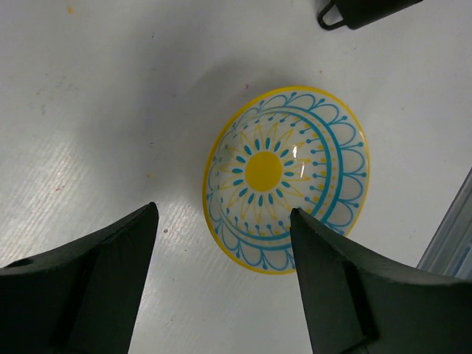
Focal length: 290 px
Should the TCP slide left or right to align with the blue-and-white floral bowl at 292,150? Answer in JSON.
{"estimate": "right"}

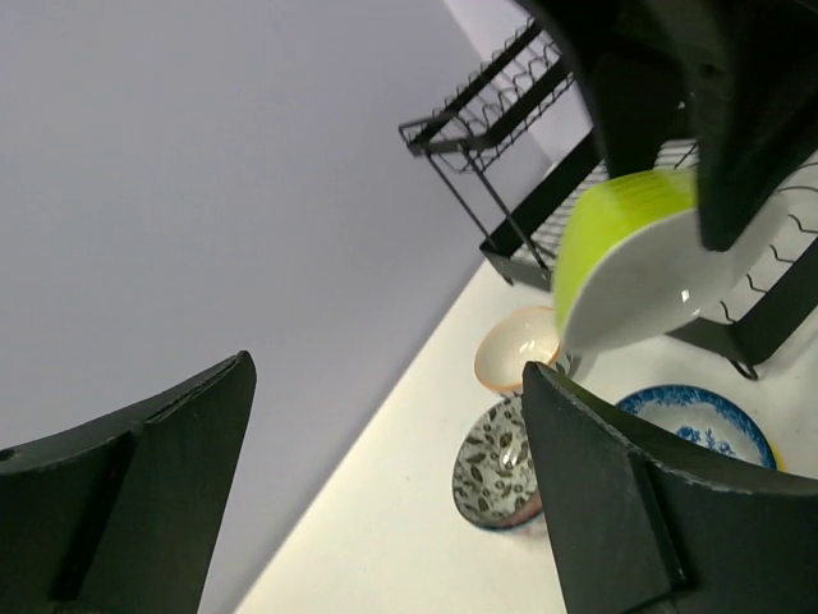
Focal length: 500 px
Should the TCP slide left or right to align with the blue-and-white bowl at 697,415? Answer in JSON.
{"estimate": "right"}

